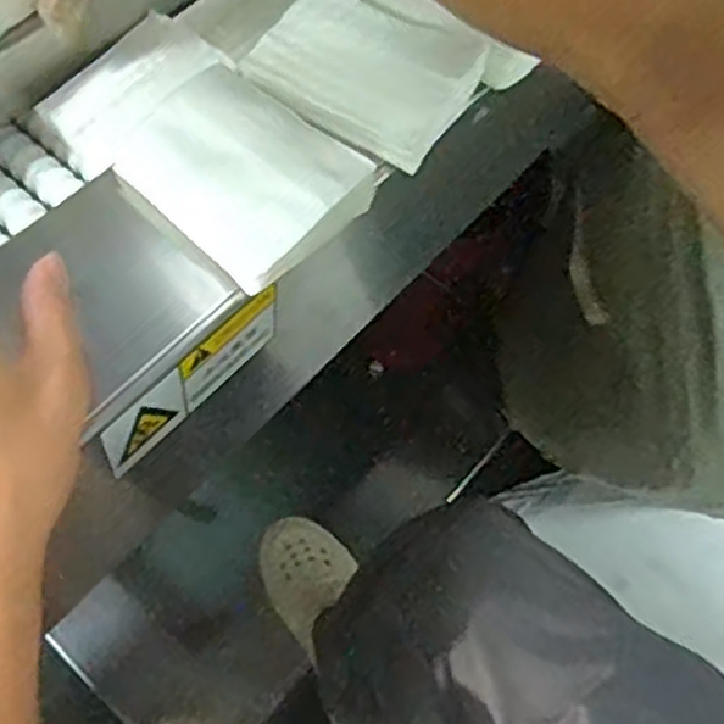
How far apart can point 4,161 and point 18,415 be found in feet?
0.822

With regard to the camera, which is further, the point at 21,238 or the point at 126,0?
the point at 126,0

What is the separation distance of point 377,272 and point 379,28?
30.43 inches

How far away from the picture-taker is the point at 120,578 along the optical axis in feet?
3.682

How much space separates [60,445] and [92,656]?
0.828 metres

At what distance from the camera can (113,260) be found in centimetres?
49.4

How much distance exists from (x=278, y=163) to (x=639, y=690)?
0.370 m

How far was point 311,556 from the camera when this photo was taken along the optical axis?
1.059 metres

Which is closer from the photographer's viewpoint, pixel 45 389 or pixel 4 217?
pixel 45 389

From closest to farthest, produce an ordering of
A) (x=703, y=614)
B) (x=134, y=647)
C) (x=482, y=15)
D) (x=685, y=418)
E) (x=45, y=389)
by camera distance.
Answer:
1. (x=45, y=389)
2. (x=482, y=15)
3. (x=685, y=418)
4. (x=134, y=647)
5. (x=703, y=614)

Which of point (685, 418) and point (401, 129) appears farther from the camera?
point (685, 418)

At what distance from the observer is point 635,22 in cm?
30.4

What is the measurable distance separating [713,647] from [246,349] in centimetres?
110.0

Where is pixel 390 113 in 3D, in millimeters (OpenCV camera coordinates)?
(13, -118, 414)

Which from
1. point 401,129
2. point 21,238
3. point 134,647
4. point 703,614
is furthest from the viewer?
point 703,614

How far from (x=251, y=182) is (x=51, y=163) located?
0.170 meters

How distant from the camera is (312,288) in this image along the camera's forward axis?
123.9 cm

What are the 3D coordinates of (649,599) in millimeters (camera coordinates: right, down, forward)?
(400, 332, 1311)

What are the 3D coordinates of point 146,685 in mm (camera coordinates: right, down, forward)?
(-260, 386, 1054)

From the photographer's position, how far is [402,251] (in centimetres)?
118.7

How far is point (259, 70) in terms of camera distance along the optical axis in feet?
1.387

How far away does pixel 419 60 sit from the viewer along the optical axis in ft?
1.398

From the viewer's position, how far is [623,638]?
1.829 feet
